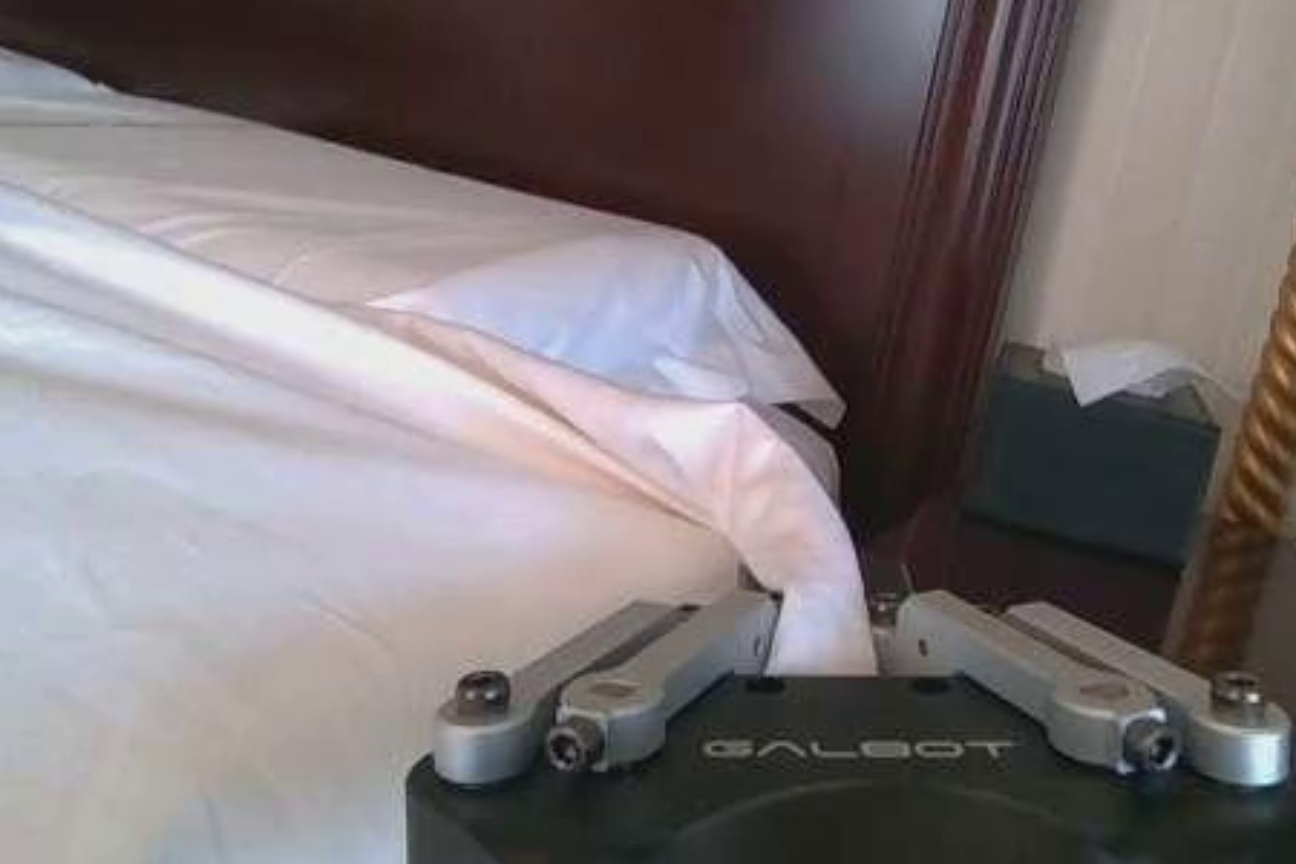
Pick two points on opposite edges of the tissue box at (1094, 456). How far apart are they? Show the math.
Real span ≈ 11.6 cm
Endpoints: (982, 427), (1205, 485)
Span in pixels = √((1205 − 982)² + (485 − 427)²) = 230 px
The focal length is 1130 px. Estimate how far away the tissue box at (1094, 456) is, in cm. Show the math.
Depth = focal length × real span / span in pixels = 1130 × 11.6 / 230 = 57.0 cm
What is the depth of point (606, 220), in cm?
81.3
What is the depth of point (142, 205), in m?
0.644
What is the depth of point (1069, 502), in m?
0.595
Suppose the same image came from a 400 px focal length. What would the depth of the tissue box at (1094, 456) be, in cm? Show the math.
Depth = focal length × real span / span in pixels = 400 × 11.6 / 230 = 20.2 cm
